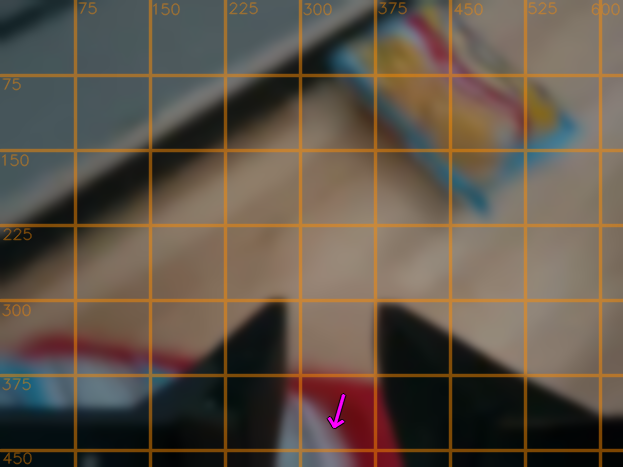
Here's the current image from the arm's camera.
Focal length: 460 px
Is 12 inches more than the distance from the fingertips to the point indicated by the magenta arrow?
yes
